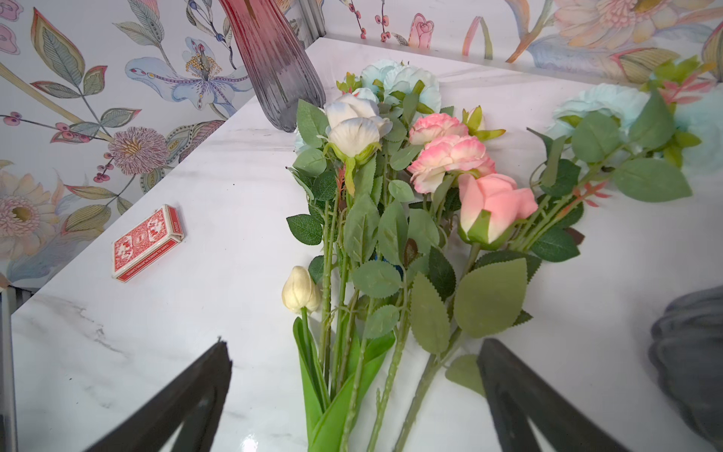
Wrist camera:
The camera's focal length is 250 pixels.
Hey, could you tell me where the bloom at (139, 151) sits relative to the gripper camera? Give me x, y, z in millimeters, with the axes defined as x right, y down, z forward.
(-399, -113, 471)
Relative to the camera, where is the large leaf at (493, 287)? Axes are x right, y down, z forward; units are millimeters.
(110, 52, 198)
Assuming the axes x right, y down, z forward, what is the location of the pink rose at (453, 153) in millimeters relative to the camera?
(88, -52, 221)
